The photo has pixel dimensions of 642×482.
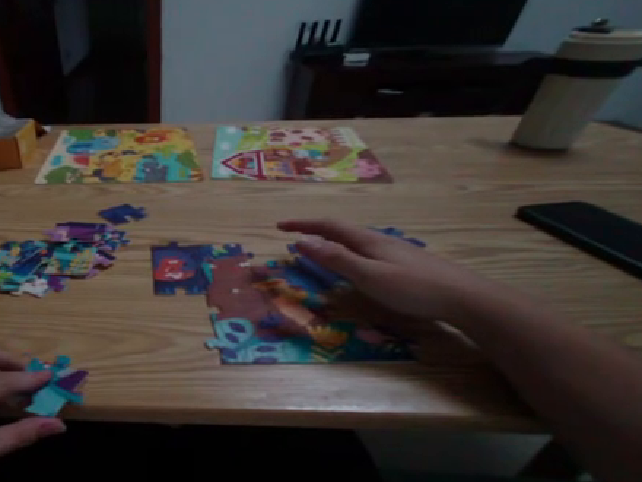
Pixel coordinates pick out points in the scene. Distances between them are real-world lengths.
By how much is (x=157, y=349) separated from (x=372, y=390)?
14.5 cm

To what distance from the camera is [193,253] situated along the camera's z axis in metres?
0.443

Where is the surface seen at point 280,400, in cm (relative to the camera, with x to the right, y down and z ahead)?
(-2.3, 13.4, 30.3)

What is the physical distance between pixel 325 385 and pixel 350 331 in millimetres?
71

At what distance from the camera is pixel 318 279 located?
0.444m

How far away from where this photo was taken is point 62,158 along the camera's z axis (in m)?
0.634

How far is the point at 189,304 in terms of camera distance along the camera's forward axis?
1.223ft

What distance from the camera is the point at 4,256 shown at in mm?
368

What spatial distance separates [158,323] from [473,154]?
63.9 cm

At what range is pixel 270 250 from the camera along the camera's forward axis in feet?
1.554

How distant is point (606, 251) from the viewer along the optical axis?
58.3 centimetres

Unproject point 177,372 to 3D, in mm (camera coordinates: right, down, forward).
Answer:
(-90, 118, 300)

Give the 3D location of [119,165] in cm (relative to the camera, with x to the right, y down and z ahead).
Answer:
(-27.7, -15.1, 63.4)

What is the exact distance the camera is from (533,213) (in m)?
0.627

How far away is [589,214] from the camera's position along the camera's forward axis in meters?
0.642
